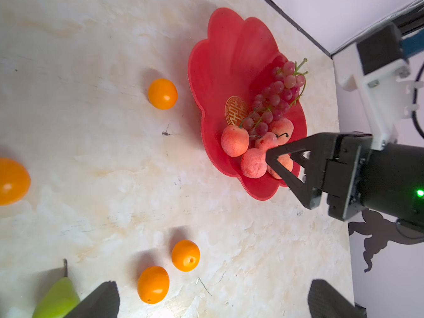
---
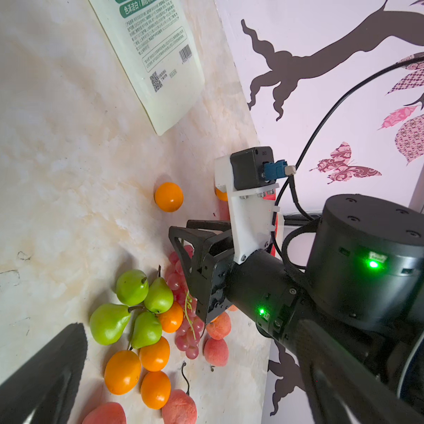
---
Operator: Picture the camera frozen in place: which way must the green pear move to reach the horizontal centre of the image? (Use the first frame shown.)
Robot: Right
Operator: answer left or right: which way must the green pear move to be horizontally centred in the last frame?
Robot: Right
